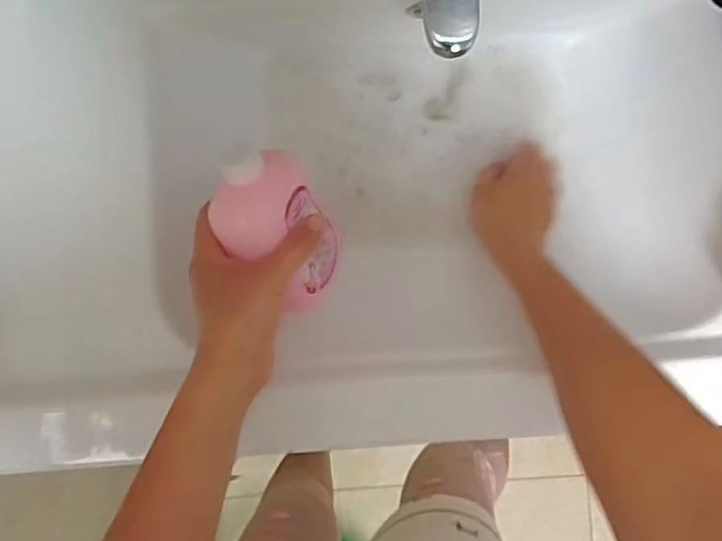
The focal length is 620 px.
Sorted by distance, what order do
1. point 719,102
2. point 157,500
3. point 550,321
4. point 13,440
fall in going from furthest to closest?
point 13,440 → point 719,102 → point 550,321 → point 157,500

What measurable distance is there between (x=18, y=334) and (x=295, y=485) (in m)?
0.45

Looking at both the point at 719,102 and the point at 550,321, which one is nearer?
the point at 550,321

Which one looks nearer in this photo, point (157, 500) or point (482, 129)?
point (157, 500)

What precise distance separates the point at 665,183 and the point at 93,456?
0.58 meters

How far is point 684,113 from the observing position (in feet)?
1.73

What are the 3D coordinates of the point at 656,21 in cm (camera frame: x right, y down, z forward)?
(26.0, -22.0, 51.8)

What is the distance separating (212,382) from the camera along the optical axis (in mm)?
396

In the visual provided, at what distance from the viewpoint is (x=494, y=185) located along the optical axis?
546 millimetres

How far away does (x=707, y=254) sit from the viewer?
53.3 centimetres

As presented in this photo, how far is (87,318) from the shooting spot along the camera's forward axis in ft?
1.96

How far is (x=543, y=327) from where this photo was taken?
17.64 inches

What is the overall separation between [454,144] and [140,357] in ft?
1.25

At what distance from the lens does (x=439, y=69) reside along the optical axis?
1.946 ft

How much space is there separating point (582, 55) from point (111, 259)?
49.8 centimetres

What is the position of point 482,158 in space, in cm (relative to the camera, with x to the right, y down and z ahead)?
(12.2, -11.4, 60.5)

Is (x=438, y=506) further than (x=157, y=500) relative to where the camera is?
Yes

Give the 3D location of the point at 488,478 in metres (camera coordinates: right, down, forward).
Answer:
(0.167, 0.264, 0.848)

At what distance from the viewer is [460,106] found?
60.3cm

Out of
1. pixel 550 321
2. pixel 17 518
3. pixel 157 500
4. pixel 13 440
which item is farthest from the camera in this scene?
pixel 17 518

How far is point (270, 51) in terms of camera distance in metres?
0.56

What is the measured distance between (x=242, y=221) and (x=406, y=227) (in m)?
0.20

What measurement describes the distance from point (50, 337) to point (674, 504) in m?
0.51
